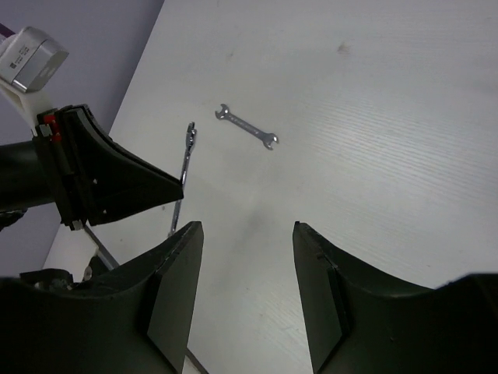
If a vertical crop line were drawn between the long silver wrench at pixel (191,130) and the small silver wrench at pixel (267,138), which side, right or left, should you keep to retain the long silver wrench at pixel (191,130)?
Left

If you had to nudge the long silver wrench at pixel (191,130) into the gripper's reach, which direction, right or left, in the camera frame would you nudge it?
Right

